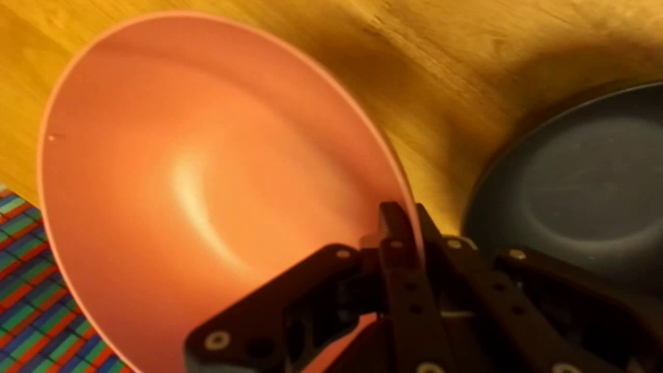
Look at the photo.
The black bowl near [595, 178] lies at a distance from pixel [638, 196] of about 2.8 cm.
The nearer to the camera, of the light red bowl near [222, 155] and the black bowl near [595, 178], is the light red bowl.
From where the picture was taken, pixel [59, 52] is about 31.6 cm away.
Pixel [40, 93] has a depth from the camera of 34.5 cm.
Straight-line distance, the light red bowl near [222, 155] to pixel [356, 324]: 11.9 cm.
